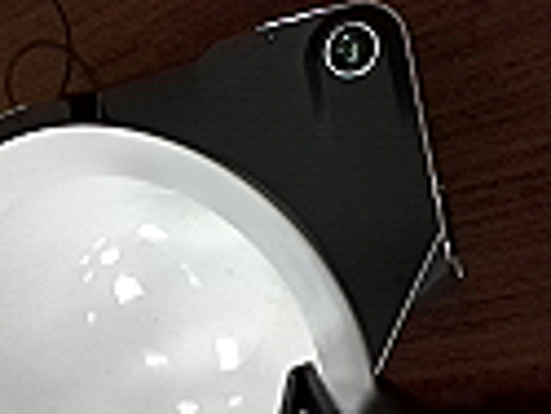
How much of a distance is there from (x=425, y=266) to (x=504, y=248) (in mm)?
284

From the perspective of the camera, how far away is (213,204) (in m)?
0.148

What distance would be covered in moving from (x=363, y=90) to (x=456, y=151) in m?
0.287

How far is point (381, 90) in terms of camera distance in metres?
0.375

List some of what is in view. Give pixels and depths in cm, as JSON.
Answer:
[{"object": "white bowl", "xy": [112, 292], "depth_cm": 16.5}]

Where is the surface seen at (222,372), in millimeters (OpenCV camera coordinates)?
(-21, 66, 159)

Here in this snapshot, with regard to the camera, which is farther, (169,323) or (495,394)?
(495,394)

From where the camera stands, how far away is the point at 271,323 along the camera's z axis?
15.6 centimetres

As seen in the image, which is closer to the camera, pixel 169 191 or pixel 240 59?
pixel 169 191

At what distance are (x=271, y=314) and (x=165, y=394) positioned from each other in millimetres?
54

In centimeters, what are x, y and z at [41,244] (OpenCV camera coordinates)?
(-9.4, 1.5, 15.9)

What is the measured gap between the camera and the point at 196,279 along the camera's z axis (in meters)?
0.162

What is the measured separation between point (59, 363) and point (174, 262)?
62 mm

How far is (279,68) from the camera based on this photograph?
1.325ft

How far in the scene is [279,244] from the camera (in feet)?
0.466

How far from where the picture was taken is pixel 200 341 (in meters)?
0.161

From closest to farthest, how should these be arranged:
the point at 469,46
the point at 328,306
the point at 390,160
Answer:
the point at 328,306 < the point at 390,160 < the point at 469,46

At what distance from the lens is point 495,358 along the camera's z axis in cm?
59.8
